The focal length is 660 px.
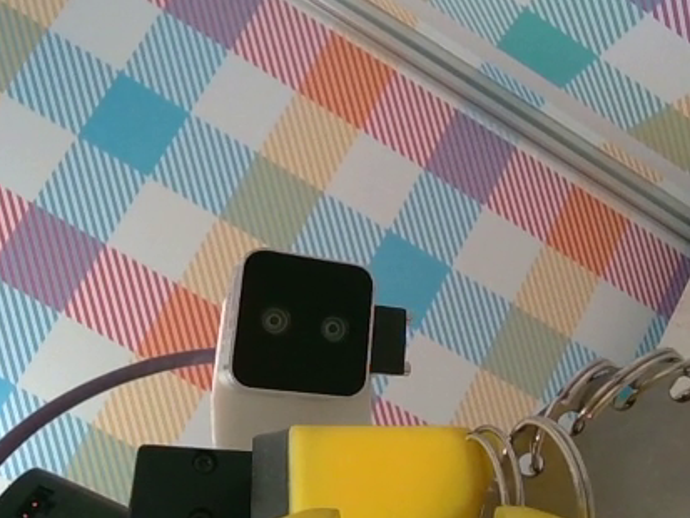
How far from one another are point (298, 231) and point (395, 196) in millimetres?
122

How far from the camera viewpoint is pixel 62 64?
2.507 ft

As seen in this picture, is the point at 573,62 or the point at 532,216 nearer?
the point at 573,62

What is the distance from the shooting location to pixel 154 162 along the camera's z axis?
0.762m

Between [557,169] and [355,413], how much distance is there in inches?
26.95

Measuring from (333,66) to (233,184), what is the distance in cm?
18.7

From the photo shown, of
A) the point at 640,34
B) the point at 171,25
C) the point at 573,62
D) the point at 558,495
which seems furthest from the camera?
the point at 171,25

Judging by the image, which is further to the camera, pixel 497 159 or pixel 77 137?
pixel 497 159

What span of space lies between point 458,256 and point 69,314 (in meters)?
0.440

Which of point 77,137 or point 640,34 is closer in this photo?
point 640,34

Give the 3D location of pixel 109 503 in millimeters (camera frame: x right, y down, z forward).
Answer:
(-82, 86, 234)

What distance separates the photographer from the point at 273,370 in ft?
0.622

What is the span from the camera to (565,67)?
0.685 metres

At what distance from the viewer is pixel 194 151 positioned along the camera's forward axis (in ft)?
2.520

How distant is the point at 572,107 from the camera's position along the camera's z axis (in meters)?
0.743

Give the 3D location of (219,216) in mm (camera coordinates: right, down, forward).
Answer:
(-140, -47, 762)

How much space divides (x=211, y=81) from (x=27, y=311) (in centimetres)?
32.4

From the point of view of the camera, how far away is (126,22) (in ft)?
2.550

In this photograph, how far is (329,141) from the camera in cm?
78.6

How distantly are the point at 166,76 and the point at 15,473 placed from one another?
0.461m

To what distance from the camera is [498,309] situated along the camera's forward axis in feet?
2.561

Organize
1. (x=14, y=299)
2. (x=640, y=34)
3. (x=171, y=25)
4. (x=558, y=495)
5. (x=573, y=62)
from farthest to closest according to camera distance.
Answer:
1. (x=171, y=25)
2. (x=14, y=299)
3. (x=573, y=62)
4. (x=640, y=34)
5. (x=558, y=495)

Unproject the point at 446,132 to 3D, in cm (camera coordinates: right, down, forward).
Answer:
(12.6, -15.3, 80.2)
